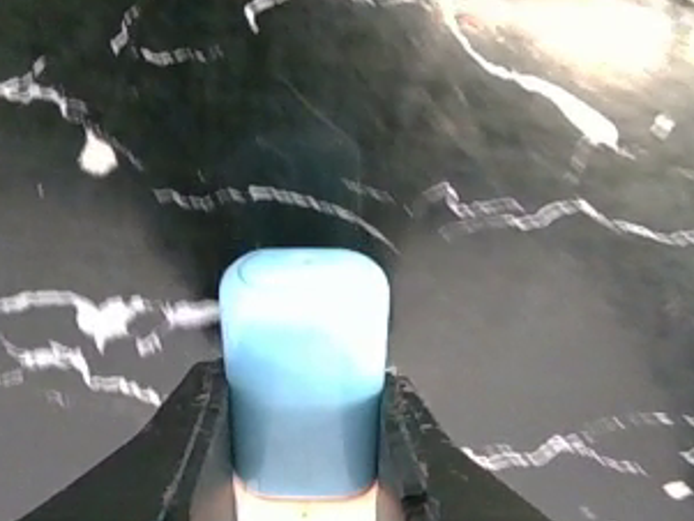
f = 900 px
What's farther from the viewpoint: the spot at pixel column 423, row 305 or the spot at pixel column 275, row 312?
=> the spot at pixel column 423, row 305
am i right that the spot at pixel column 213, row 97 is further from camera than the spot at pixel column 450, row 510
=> yes
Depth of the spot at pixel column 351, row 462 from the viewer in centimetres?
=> 13.8 cm
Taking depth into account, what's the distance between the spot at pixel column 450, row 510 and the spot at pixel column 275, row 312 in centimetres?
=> 4.5 cm
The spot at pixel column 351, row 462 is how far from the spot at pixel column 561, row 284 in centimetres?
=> 4.9 cm
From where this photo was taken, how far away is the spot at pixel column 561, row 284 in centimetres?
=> 15.6 cm
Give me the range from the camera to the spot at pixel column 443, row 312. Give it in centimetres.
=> 15.7 cm
